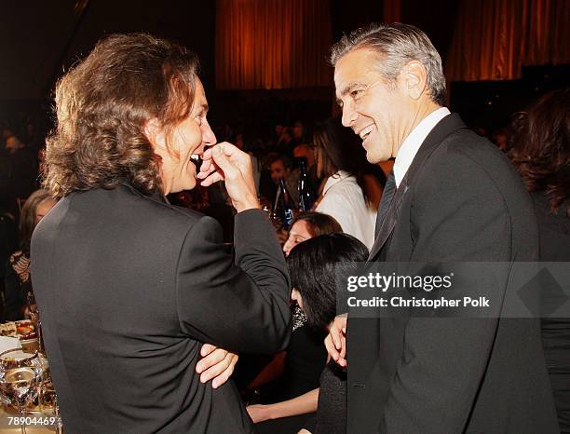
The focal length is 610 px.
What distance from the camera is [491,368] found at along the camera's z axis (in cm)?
124

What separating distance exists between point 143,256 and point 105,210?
0.12 m

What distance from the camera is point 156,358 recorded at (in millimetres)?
1079

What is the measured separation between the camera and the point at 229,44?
12.5 meters

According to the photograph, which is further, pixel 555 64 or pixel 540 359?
pixel 555 64

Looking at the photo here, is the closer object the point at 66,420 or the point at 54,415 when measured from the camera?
the point at 66,420

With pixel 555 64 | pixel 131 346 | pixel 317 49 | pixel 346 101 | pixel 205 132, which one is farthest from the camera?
pixel 317 49

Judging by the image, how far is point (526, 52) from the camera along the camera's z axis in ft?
26.8

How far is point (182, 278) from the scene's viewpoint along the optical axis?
40.1 inches

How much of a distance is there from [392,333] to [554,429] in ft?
1.42

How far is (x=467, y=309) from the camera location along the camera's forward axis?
1.14 metres

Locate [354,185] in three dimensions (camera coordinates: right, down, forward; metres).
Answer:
(0.40, -0.18, 3.55)

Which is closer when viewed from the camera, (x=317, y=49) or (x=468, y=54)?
(x=468, y=54)

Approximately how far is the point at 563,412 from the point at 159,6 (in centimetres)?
1119

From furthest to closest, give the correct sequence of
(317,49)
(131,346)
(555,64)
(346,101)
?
1. (317,49)
2. (555,64)
3. (346,101)
4. (131,346)

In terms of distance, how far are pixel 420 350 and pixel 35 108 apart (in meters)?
9.80

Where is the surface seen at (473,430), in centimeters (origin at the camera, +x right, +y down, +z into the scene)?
(38, 43, 125)

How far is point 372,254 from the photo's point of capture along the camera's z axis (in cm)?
137

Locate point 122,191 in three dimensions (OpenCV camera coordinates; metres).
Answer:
(-0.29, -0.05, 1.09)

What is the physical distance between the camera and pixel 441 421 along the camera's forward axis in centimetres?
113

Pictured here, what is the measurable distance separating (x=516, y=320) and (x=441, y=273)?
0.80 ft

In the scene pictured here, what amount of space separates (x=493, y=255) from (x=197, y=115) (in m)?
0.62

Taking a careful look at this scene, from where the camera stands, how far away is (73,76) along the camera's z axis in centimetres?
118
